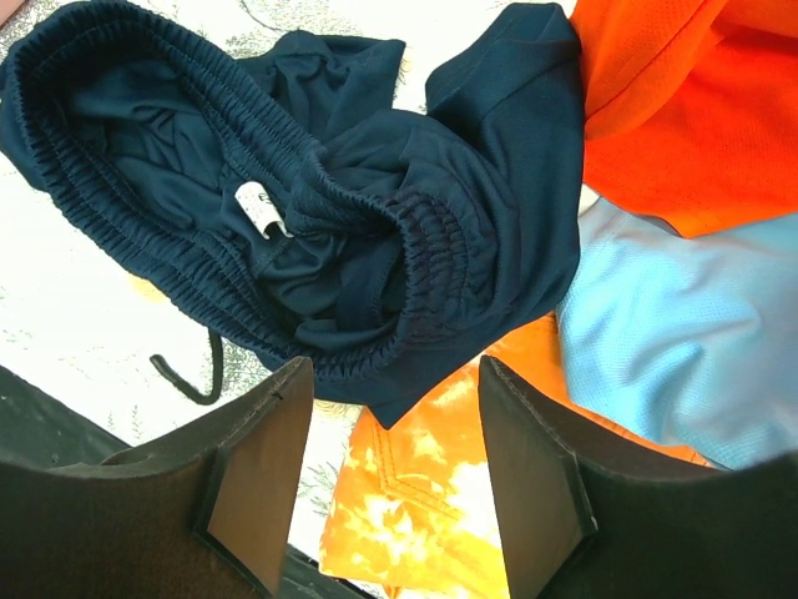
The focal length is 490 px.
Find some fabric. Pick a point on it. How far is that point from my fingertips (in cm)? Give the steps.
Where the fingertips would meet: pixel (394, 368), depth ≈ 14.9 cm
Fabric: pixel (405, 211), depth ≈ 18.7 cm
Forward = object depth − fingertip depth = 18.7 − 14.9 = 3.8 cm
Right of the fingertips ≈ 0.4 cm
Down from the fingertips ≈ -5.5 cm
Total distance = √(forward² + right² + down²) = √(3.8² + 0.4² + (-5.5)²) = 6.7 cm
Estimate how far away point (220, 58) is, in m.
0.26
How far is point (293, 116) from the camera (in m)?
0.30
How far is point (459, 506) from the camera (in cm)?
28.8
